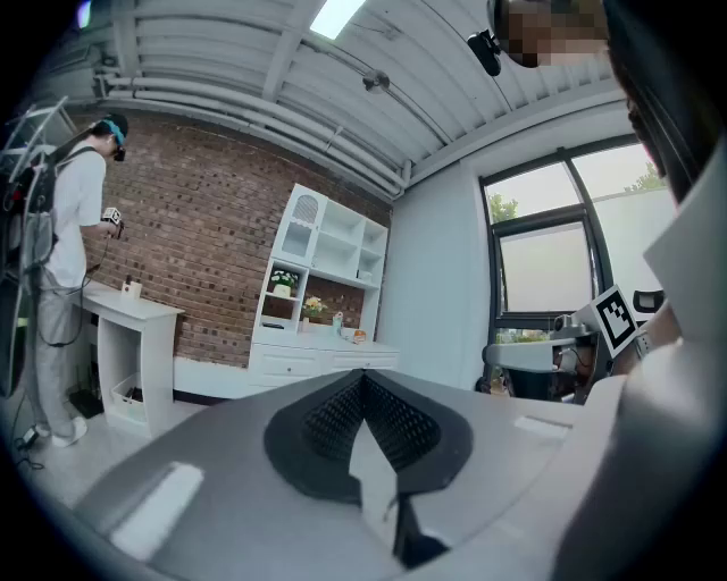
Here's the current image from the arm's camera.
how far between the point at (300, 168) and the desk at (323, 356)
Roughly 1.86 m.
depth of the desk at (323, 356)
Approximately 0.92 m.
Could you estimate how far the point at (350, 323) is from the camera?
The camera is 1.82 m from the point at (350, 323).
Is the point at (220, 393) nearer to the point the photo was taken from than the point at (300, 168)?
yes
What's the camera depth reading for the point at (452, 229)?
It's about 1.50 m away.
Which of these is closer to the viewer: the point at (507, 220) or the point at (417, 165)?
The point at (507, 220) is nearer the lens.
